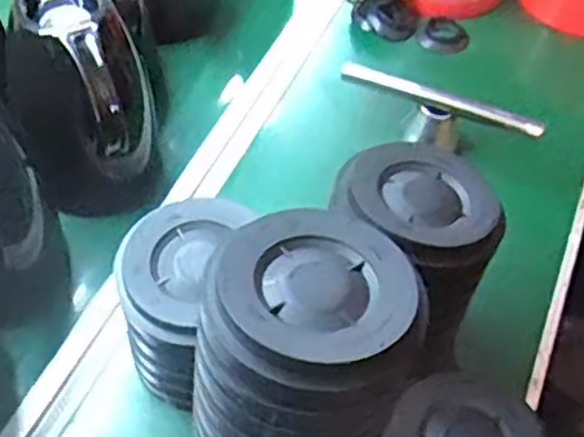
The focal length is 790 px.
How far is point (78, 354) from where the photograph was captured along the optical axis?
65.0cm

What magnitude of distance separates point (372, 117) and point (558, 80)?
0.884ft

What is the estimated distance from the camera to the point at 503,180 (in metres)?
0.799

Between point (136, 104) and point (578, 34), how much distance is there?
56.6cm

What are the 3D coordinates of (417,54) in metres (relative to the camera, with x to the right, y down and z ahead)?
(0.148, -0.193, 0.940)

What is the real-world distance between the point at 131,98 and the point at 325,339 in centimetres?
37.4

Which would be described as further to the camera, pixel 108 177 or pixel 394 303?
pixel 108 177

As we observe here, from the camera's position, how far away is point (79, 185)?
72.6 cm

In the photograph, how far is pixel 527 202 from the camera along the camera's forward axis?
0.795 meters

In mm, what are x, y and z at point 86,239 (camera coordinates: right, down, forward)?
(-193, 20, 739)

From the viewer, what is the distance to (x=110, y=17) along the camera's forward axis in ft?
2.157

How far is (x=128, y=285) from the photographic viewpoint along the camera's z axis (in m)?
0.561

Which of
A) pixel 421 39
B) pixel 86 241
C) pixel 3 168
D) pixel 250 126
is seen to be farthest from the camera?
pixel 421 39

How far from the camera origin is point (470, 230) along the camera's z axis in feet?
1.837

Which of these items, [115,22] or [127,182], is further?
[127,182]

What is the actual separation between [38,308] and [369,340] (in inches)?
14.28

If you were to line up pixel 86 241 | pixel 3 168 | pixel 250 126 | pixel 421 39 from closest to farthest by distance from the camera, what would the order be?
pixel 3 168 < pixel 86 241 < pixel 250 126 < pixel 421 39

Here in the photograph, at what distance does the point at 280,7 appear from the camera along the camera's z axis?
0.993 m

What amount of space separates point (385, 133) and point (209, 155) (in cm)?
18.4

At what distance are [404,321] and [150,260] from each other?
0.224 metres

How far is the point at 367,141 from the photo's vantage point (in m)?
0.839

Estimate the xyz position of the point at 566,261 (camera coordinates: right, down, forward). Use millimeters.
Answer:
(257, 41, 748)

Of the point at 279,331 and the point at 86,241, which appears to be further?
the point at 86,241
